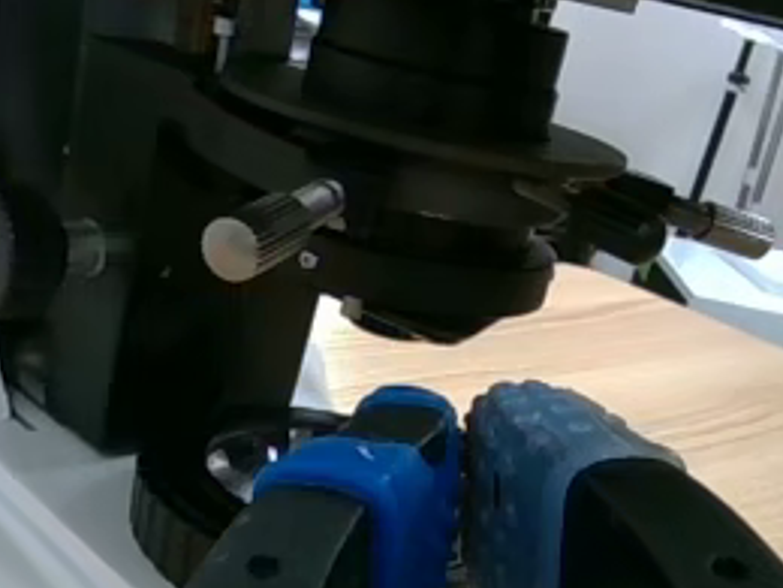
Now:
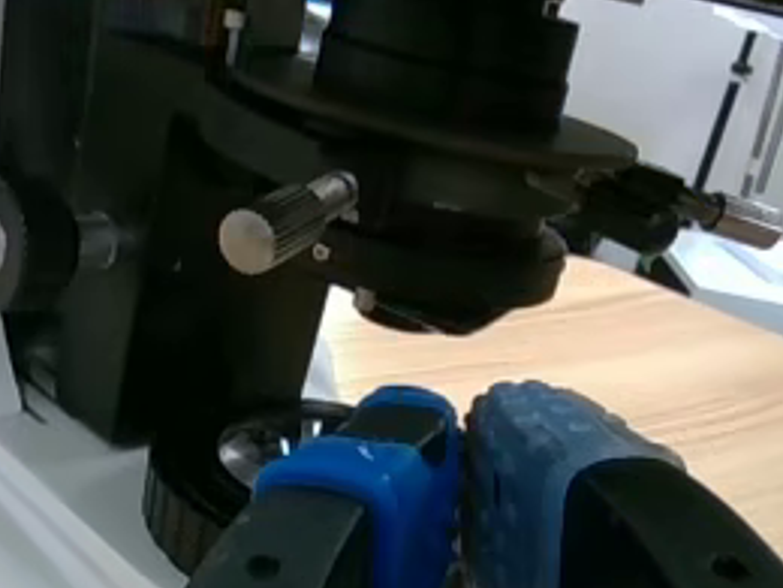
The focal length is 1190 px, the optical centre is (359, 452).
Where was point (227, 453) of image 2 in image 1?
[215, 462]
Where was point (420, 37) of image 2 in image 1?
[407, 45]
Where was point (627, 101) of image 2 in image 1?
[625, 110]
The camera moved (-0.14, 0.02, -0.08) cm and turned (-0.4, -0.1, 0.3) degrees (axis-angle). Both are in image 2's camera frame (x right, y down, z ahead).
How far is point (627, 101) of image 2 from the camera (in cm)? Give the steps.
Same point in image 1: (625, 110)
Lens distortion: small
Corrected for the turn = (625, 110) rotated by (0.4, 0.1, -0.3) degrees = (626, 99)
Parallax in y = 99 - 101 = -2 px, too small to triangulate
Estimated depth ~ 213.3 cm
